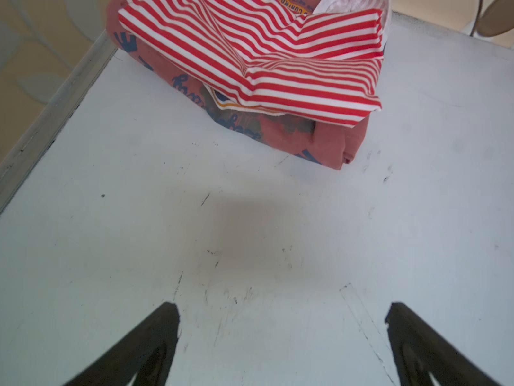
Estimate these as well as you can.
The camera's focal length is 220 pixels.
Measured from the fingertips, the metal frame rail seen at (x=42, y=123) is 33 cm away.
